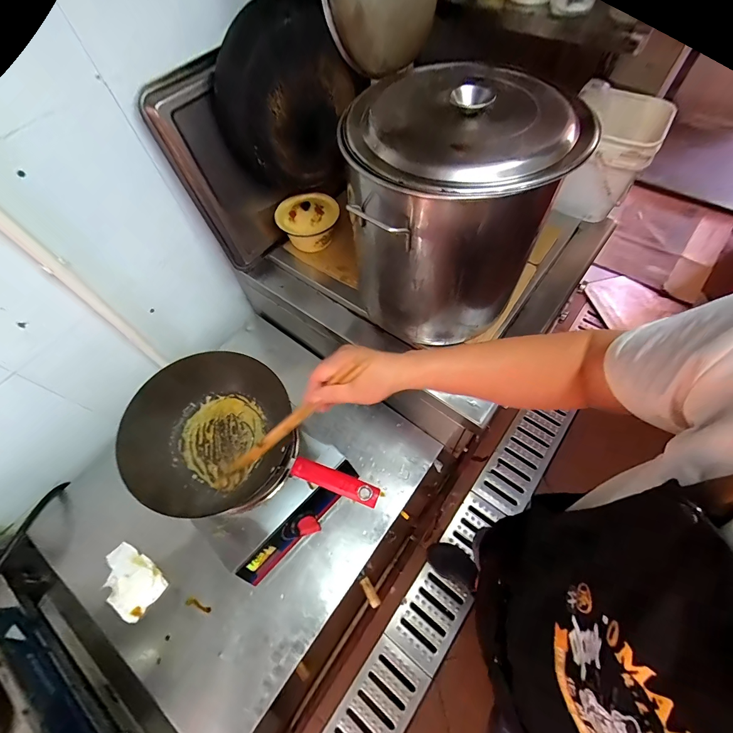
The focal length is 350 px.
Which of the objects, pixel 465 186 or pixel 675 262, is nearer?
pixel 465 186

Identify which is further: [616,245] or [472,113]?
[616,245]

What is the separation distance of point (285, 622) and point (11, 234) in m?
0.85

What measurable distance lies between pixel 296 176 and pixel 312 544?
0.82 m

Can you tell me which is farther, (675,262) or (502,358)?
(675,262)

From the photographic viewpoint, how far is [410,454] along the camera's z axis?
0.88 meters

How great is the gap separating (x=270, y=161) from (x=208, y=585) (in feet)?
2.96

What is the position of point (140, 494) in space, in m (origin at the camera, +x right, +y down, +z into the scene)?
(-0.383, 0.217, 0.593)

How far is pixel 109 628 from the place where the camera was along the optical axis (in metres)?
0.71

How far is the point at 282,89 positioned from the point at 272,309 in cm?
55.3

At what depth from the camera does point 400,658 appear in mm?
1195

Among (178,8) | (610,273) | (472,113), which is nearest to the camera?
(472,113)

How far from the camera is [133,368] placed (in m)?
0.85

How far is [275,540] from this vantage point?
2.344 ft

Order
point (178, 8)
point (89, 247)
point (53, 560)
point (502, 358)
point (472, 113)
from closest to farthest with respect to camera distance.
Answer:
1. point (502, 358)
2. point (472, 113)
3. point (178, 8)
4. point (89, 247)
5. point (53, 560)

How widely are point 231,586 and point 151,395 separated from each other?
43.8 centimetres

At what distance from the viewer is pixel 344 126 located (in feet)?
1.73

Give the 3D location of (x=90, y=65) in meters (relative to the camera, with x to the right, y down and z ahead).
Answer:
(-0.419, -0.456, 0.531)

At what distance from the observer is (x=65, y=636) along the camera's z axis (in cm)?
78.8

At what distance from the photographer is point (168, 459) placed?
685 millimetres

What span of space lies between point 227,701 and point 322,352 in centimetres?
77.2

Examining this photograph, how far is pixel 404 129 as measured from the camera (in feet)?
1.80

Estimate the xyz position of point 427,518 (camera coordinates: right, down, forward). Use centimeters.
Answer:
(22.6, 56.0, 129.6)
